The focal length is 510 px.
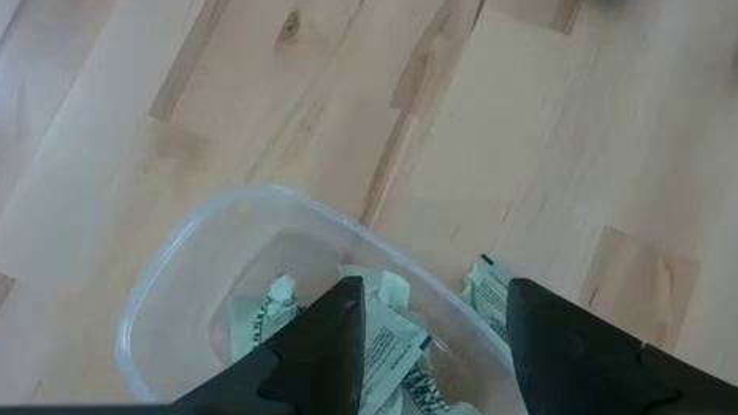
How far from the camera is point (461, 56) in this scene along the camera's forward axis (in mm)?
239

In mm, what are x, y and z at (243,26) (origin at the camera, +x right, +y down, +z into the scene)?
(-62, -89, 255)

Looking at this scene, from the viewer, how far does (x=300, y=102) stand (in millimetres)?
244

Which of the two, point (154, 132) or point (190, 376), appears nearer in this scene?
point (190, 376)

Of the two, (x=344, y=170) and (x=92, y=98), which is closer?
(x=344, y=170)

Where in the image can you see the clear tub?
(189, 263)

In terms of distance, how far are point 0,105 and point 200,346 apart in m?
0.16

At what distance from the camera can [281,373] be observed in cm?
6.6

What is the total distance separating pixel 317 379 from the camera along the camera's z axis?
66mm

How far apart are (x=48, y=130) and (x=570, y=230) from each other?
0.827 ft

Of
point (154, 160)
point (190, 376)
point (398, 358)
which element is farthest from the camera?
point (154, 160)

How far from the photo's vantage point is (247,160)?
0.794 ft

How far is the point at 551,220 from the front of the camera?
8.69 inches

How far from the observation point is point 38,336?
0.24 metres

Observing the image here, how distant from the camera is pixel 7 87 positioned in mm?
264

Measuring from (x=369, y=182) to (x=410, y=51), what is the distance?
2.62 inches

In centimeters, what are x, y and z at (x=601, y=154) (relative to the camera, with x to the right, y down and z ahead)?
(10.3, -2.4, 22.3)

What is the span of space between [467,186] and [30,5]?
243 millimetres
